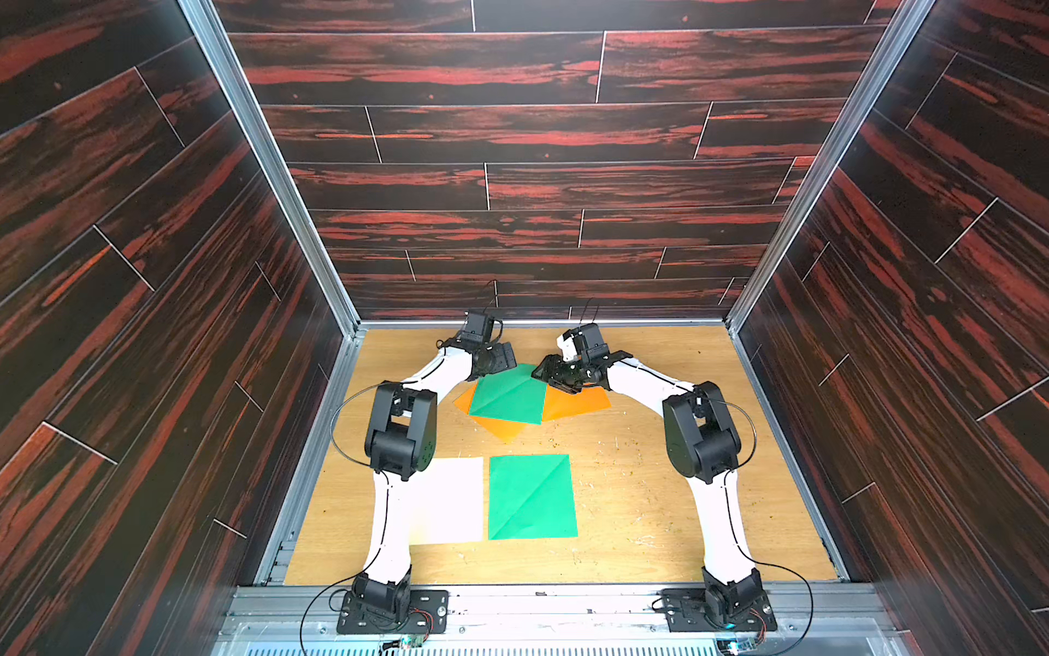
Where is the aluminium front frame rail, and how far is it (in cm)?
(301, 619), 68.6 cm
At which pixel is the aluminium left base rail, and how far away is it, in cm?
(273, 570), 82.2 cm
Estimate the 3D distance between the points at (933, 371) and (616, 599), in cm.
67.0
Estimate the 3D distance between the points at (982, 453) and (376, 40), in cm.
116.6
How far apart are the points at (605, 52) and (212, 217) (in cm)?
76.9
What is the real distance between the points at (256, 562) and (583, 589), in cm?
68.2
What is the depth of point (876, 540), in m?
0.769
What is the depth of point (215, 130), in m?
0.727
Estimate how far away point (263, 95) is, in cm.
77.8
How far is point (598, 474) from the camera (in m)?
0.931
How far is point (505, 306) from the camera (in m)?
1.216
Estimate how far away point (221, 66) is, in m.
0.724
